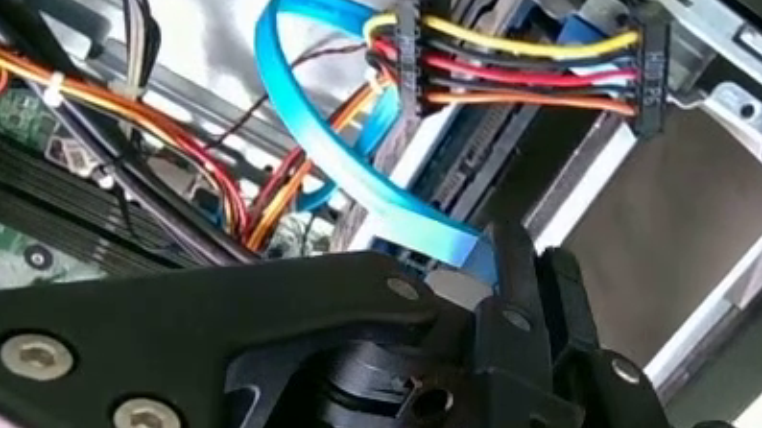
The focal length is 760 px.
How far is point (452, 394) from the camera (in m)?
0.10
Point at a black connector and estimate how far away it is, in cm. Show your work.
Pixel: (653, 22)
Opposite edges: (652, 2), (652, 135)
Apparent size = 135 - 2 = 133 px
True size ≈ 2.5 cm
Distance from the camera = focal length * true size / apparent size = 760 * 2.5 / 133 = 14.3 cm
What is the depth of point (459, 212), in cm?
18.5
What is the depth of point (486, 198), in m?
0.18
